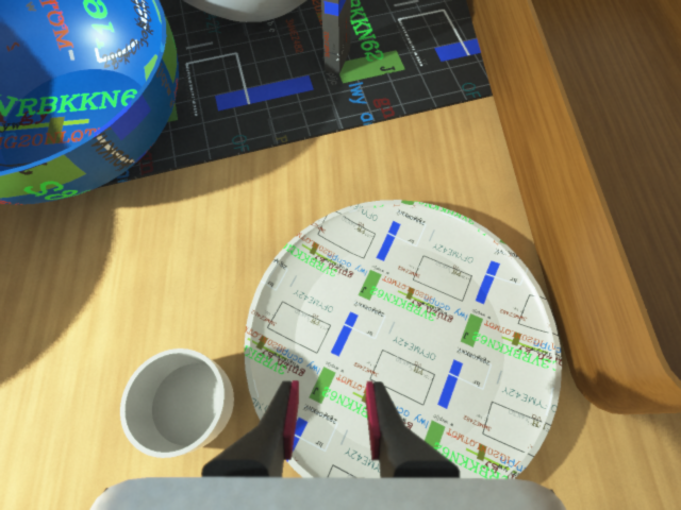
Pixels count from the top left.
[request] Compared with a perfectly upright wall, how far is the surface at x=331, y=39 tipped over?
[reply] 0°
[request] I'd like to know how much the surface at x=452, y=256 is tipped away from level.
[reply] 13°
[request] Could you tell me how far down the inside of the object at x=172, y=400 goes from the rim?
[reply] 22 millimeters
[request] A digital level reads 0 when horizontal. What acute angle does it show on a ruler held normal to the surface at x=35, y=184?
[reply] 5°
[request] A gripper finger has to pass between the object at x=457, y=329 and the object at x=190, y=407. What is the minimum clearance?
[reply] 8 millimeters
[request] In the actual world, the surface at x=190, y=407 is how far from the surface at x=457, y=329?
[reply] 135 millimeters
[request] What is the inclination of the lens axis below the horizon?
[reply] 67°
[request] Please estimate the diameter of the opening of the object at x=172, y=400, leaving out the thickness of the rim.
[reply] 40 millimeters
